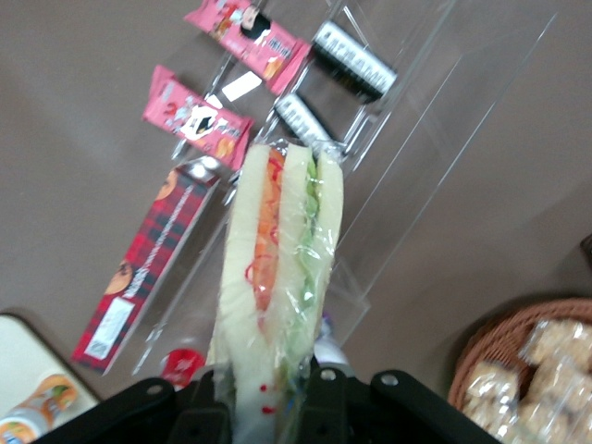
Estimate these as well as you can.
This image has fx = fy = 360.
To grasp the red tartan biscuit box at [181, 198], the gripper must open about 3.9 cm.
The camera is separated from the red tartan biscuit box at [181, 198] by 34.1 cm.
